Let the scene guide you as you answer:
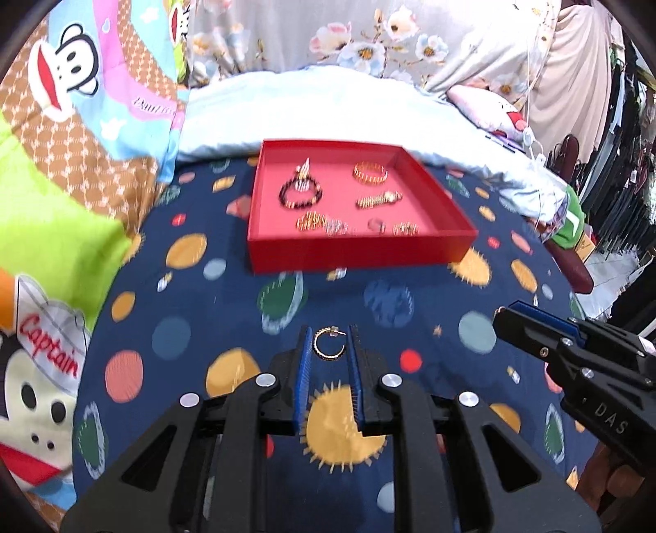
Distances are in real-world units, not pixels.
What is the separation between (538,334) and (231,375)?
8.13 inches

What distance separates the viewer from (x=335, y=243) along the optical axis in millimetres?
223

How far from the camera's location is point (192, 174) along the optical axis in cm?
37.0

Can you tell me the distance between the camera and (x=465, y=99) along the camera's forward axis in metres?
0.850

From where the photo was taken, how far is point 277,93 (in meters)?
0.653

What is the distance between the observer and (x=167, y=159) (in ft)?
1.101

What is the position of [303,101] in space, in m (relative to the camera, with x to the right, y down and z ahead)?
(-0.070, -0.461, 0.592)

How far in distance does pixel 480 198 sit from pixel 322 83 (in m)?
0.796

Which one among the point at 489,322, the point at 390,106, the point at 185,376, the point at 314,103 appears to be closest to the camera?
the point at 185,376

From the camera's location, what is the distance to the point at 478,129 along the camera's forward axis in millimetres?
780

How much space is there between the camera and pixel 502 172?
0.494 meters

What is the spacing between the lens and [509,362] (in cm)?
19.7

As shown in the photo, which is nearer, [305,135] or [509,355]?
[509,355]

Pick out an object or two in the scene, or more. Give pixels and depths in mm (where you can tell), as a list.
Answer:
- gold hoop (329, 343)
- planet-print bedspread (189, 320): 198 mm
- gold bangle (370, 172)
- red tray (357, 250): 236 mm
- dark bead bracelet (300, 193)

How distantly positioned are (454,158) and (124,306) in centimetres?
61.9

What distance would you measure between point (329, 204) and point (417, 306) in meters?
0.175

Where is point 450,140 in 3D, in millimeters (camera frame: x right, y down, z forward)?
(318, -327, 543)
